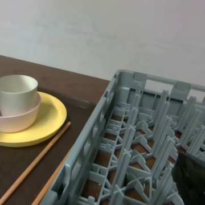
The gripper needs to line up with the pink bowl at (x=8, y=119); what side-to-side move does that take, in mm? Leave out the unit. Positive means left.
126
